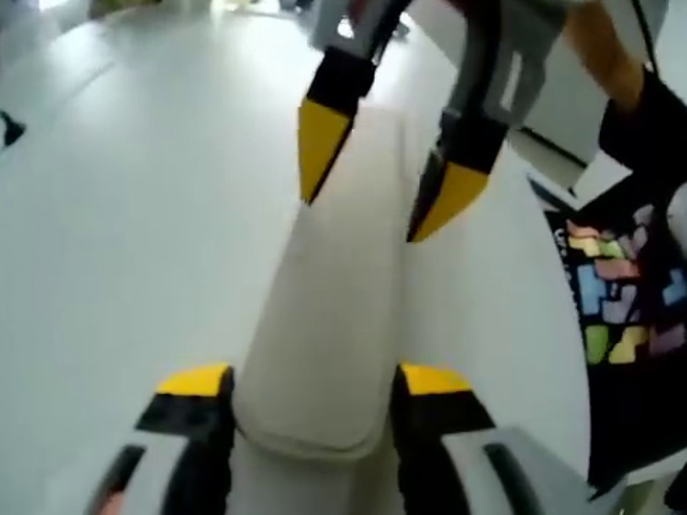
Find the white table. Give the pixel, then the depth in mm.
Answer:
(82, 228), 134 mm

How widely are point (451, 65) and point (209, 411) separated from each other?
0.62 metres

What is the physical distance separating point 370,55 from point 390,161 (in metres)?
0.10

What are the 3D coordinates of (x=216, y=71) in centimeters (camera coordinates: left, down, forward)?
(14.6, -21.8, 27.0)

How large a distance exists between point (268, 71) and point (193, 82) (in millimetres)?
89

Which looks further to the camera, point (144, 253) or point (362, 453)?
point (144, 253)

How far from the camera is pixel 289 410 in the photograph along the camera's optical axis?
0.291 ft

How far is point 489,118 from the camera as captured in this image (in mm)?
101

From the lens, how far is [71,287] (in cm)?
11.3

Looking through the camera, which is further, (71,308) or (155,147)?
(155,147)

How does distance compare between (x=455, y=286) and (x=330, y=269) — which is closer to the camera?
(x=330, y=269)

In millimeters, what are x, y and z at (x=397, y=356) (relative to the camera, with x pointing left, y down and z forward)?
(-28, 50, 140)

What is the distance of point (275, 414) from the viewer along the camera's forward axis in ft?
0.28

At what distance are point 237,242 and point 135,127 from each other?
0.17m

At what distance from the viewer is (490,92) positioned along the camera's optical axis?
93 mm

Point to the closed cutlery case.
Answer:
[335,313]

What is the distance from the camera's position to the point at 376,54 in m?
0.09

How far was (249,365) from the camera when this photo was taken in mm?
95

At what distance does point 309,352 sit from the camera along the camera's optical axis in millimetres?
101
